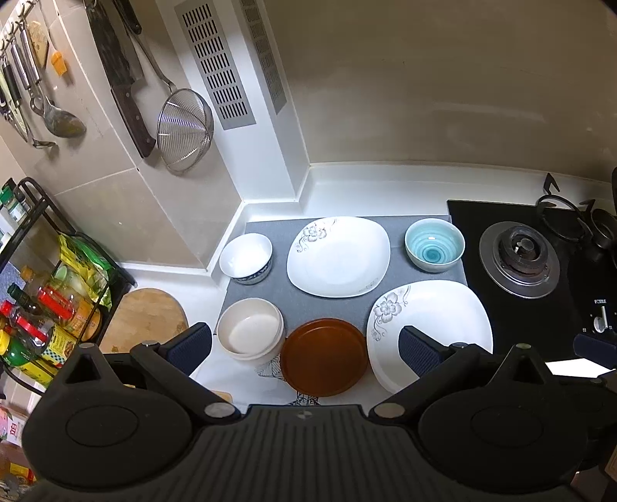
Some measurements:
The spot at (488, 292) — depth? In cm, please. 47.2
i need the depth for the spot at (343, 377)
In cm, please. 44.6
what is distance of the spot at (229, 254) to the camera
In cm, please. 61.2
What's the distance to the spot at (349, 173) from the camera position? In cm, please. 74.6
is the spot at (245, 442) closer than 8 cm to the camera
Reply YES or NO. YES.
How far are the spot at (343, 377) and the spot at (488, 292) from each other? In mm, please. 317
